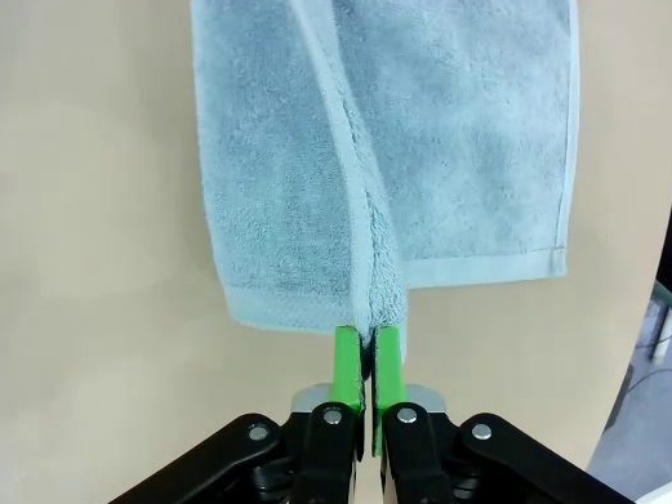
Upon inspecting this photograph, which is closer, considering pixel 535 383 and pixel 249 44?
pixel 249 44

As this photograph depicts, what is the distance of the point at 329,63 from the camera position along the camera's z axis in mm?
159

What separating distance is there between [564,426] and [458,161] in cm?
24.6

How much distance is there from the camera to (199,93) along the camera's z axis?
7.90 inches

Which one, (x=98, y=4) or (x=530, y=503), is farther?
(x=98, y=4)

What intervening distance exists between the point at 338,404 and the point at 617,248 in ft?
0.838

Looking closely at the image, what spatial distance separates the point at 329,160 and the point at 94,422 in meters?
0.225

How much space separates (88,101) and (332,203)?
0.130 m

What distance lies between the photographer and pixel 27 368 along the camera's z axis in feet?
0.801

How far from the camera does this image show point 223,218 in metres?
0.209

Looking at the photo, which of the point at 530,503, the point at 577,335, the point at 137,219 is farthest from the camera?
the point at 577,335

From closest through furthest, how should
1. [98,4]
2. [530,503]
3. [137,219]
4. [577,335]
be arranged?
1. [530,503]
2. [98,4]
3. [137,219]
4. [577,335]

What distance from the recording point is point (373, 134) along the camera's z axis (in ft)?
0.733

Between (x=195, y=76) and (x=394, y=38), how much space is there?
0.315 feet

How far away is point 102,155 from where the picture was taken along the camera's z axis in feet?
0.686

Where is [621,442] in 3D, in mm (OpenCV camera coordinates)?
(1310, 894, 1757)

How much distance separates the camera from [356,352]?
0.429 feet

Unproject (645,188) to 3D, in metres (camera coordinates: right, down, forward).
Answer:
(0.207, -0.042, 0.264)

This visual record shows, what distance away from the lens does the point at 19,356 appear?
0.240m

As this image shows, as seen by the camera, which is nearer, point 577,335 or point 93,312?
point 93,312

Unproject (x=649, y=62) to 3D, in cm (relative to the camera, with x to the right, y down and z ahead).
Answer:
(19.8, -12.0, 23.2)

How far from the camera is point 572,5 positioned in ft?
0.698

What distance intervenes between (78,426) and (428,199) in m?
0.264
